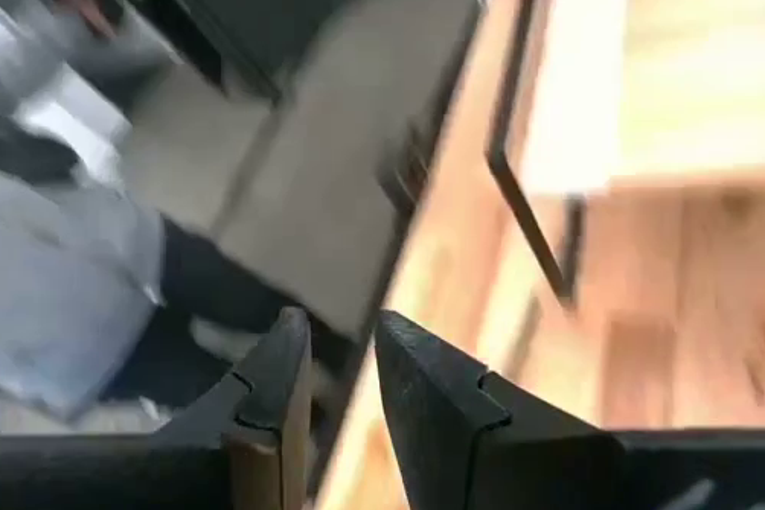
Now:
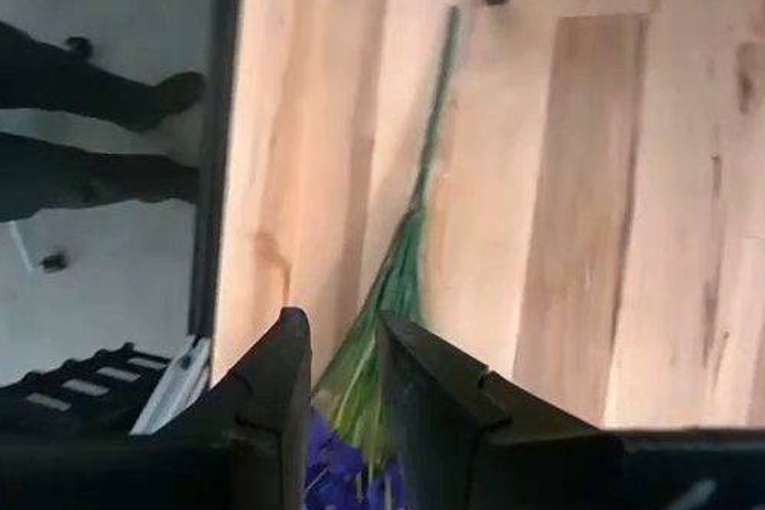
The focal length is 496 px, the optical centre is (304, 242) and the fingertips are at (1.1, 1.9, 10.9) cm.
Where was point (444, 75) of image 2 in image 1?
[525, 340]
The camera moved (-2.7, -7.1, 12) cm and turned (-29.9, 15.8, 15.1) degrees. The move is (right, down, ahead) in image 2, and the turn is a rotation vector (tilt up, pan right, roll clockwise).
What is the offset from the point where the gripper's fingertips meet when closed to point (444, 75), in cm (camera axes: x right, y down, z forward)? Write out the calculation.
In image 1: (525, 340)
Lens distortion: small
Without the rotation = (525, 340) rotated by (29.9, -15.8, -15.1) degrees = (365, 35)
Parallax in x = 365 − 444 = -79 px
Pixels from centre = 365 − 304 = 61 px
Depth = (focal length × move right − pixels from centre × move ahead) / parallax = (496 × (-2.7) − 61 × 12) / (-79) = (-1339.2 − 732) / (-79) = -2071.2 / (-79) = 26.2 cm
Right of the camera = (x − centre x) × depth / focal length = (444 − 304) × 26.2 / 496 = 7.4 cm
Down from the camera = (y − centre y) × depth / focal length = (75 − 242) × 26.2 / 496 = -8.8 cm
Offset = (right, down, depth) − fingertips = (7.4, -8.8, 26.2) − (1.1, 1.9, 10.9) = (6.3, -10.7, 15.3) cm
If I closed now, would that point be between the fingertips? no
